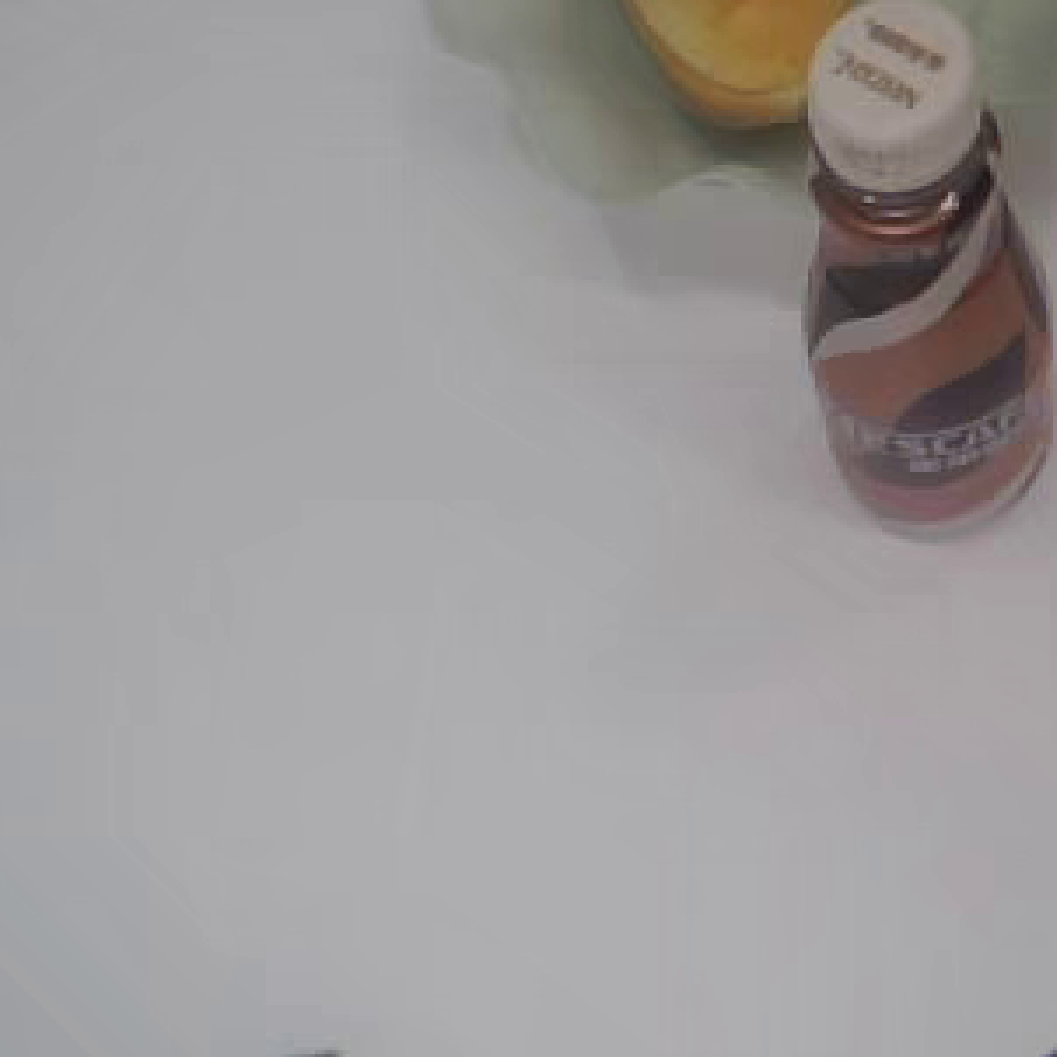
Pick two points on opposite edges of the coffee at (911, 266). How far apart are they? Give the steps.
Real size ~ 4.9 cm
Opposite edges: (813, 266), (1034, 266)
Apparent size = 1034 - 813 = 221 px
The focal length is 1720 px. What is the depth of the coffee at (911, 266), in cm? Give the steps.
Depth = focal length * real size / apparent size = 1720 * 4.9 / 221 = 38.1 cm
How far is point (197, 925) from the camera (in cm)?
48.3
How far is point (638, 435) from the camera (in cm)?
49.3
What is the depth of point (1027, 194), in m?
0.487
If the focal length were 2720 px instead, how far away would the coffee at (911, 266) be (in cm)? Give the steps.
Depth = focal length * real size / apparent size = 2720 * 4.9 / 221 = 60.3 cm
